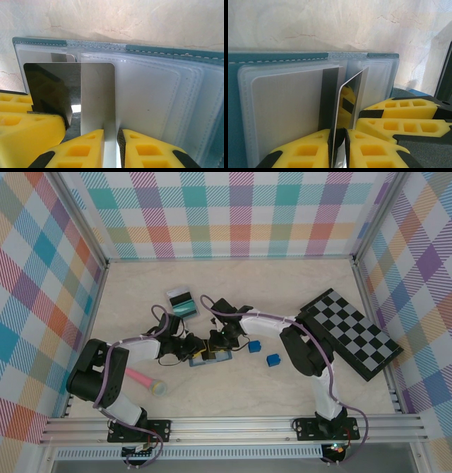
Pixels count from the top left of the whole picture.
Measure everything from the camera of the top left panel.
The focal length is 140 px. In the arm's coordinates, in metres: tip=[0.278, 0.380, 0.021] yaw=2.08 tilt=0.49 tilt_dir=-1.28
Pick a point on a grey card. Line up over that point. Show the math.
Grey card: at (98, 98)
Spot straight below the gripper: (112, 136)
Gap right in the picture ≈ -0.008 m
Gap up in the picture ≈ 0.029 m
Picture right, in the arm's axes = (cos(yaw), sin(yaw)) = (cos(2.08), sin(2.08)) = (-0.487, 0.873)
Picture up, in the arm's axes = (-sin(yaw), cos(yaw)) = (-0.873, -0.487)
Move = gap right * picture right + gap up * picture up = -0.008 * (-0.487, 0.873) + 0.029 * (-0.873, -0.487) = (-0.021, -0.021) m
Goal = tip + move = (0.278, 0.380) + (-0.021, -0.021) = (0.257, 0.359) m
Length of the move = sqrt((-0.021)^2 + (-0.021)^2) = 0.030 m
Lined up to begin with (within 0.02 m)? 0.030 >= 0.02, so no
